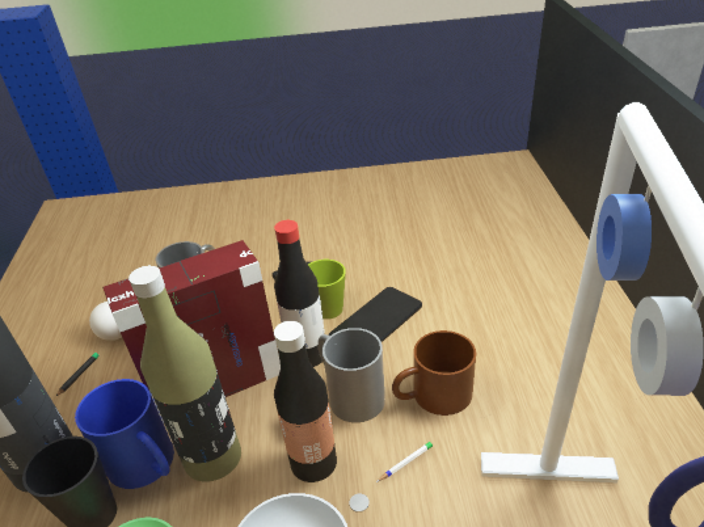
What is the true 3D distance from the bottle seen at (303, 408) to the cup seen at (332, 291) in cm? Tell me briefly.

The distance from the bottle seen at (303, 408) to the cup seen at (332, 291) is 30.6cm.

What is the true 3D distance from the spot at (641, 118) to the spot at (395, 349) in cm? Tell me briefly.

The distance from the spot at (641, 118) to the spot at (395, 349) is 55.4cm.

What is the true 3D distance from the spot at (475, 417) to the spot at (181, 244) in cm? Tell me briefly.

The distance from the spot at (475, 417) to the spot at (181, 244) is 53.8cm.

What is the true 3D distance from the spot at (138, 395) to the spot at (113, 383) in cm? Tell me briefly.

The distance from the spot at (138, 395) to the spot at (113, 383) is 3.4cm.

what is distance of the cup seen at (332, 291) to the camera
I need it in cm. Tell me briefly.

From the viewpoint of this photo, the cup seen at (332, 291) is 94.4cm away.

